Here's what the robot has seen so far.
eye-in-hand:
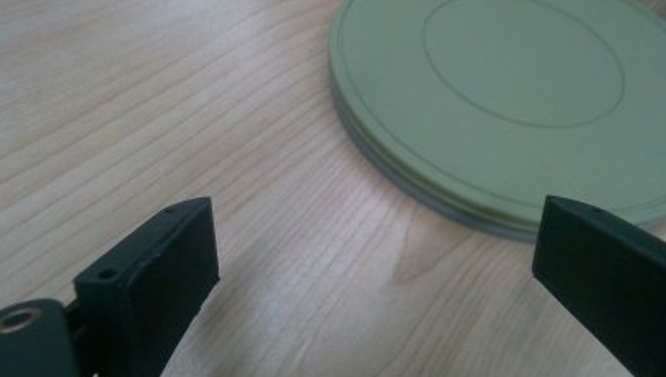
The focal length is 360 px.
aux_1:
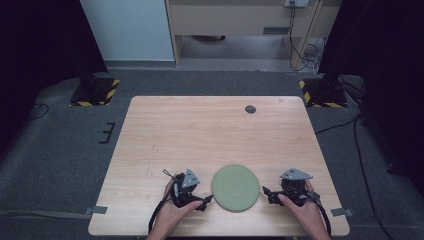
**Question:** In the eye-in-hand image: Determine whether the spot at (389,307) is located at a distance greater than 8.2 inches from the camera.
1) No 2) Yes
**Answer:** 1

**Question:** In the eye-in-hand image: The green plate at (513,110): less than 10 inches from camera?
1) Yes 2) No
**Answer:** 1

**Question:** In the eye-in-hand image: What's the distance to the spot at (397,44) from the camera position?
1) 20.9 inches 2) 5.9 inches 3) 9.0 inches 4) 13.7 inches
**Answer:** 2

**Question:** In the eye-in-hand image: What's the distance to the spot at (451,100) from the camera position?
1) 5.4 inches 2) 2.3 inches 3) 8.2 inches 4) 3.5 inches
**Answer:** 1

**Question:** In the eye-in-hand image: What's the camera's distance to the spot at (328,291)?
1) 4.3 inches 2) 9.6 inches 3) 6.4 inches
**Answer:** 1

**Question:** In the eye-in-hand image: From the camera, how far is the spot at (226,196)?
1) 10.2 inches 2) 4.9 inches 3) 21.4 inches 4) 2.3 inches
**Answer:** 2

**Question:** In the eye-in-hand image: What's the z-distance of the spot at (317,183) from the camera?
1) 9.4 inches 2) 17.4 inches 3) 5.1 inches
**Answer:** 3

